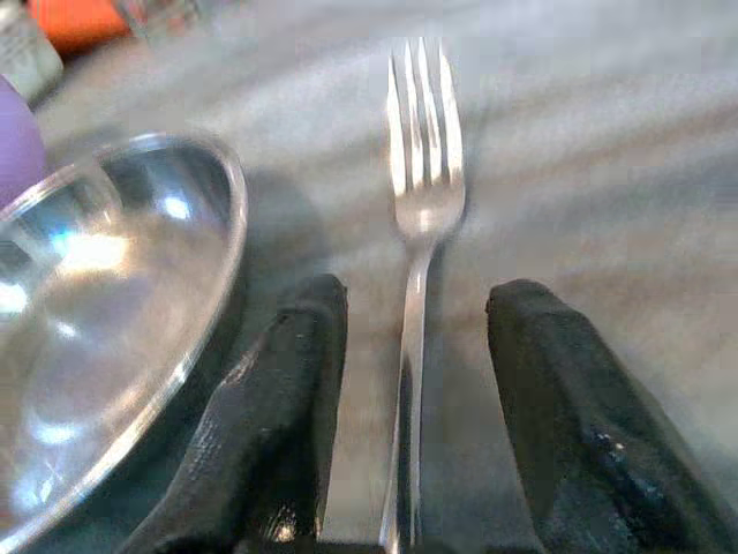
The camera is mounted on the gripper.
**Depth of the surface at 429,28 from the viewer?
[a] 13.5 cm
[b] 21.5 cm**
[b] 21.5 cm

**Depth estimate for the surface at 253,141, please.
[a] 11.4 cm
[b] 21.4 cm**
[b] 21.4 cm

**Is the surface at 296,54 set back farther from the camera than the surface at 502,99?
[a] Yes
[b] No**
[a] Yes

**Which one's further back, the surface at 100,169 or the surface at 265,113?
[a] the surface at 265,113
[b] the surface at 100,169**
[a] the surface at 265,113

**Less than 20 cm from the camera: is that where the surface at 574,272 is?
[a] No
[b] Yes**
[b] Yes

**How far is the surface at 574,272 to the surface at 296,54?
[a] 9.5 cm
[b] 41.7 cm
[c] 19.9 cm
[d] 87.2 cm**
[c] 19.9 cm

